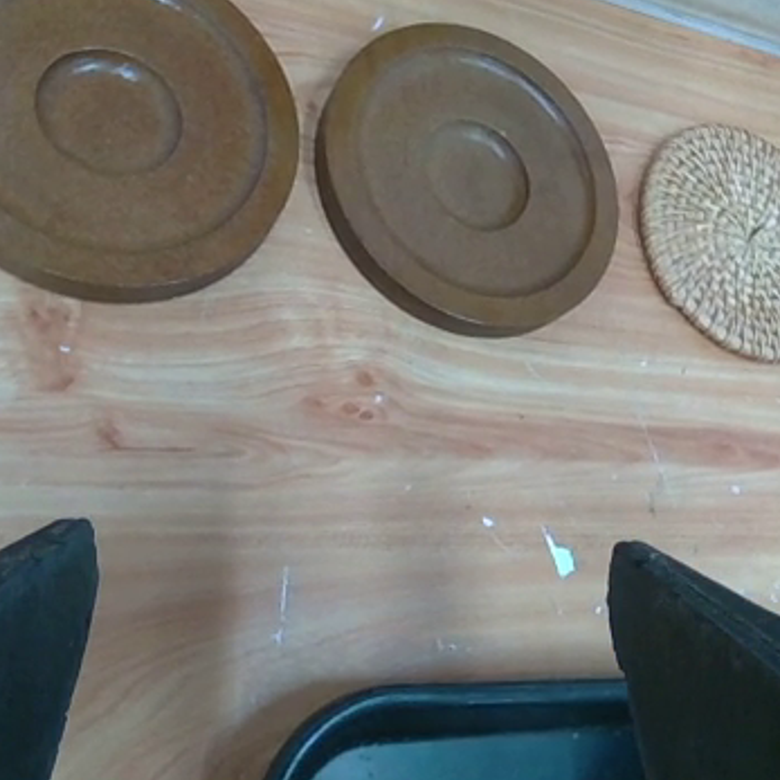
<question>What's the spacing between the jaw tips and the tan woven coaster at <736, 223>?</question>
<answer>259 mm</answer>
